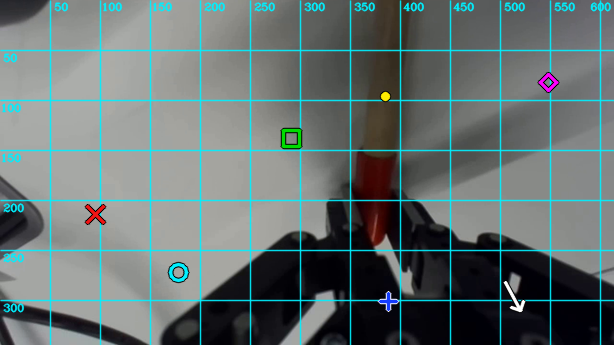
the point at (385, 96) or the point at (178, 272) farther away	The point at (178, 272).
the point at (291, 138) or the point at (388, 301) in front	The point at (388, 301).
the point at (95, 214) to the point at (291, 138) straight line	0.12 meters.
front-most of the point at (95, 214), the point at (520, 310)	The point at (520, 310).
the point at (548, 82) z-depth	0.14 meters.
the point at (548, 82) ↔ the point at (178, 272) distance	0.22 meters.
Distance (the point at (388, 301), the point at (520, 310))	0.03 meters.
